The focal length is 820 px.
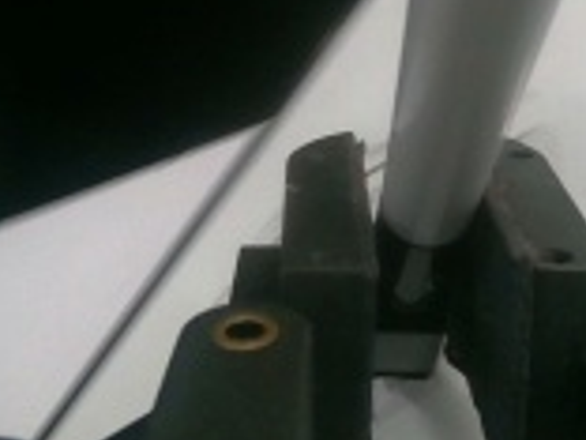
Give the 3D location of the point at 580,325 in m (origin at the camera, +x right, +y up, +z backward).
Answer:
(0.026, -0.010, -0.074)

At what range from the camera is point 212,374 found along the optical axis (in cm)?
6.6

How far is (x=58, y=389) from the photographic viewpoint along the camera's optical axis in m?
0.30

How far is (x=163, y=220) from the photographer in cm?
37.2

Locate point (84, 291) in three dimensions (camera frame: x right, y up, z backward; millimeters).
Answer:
(-84, -28, -340)

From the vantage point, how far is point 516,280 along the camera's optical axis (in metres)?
0.08

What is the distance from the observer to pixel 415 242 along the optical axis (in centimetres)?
9.0

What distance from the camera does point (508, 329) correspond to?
0.08 m

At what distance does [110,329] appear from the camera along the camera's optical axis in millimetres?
322

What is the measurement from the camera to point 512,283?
77mm

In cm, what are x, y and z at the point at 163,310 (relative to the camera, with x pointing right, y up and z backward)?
(-5.0, -3.5, -32.9)

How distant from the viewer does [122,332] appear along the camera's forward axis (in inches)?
12.62
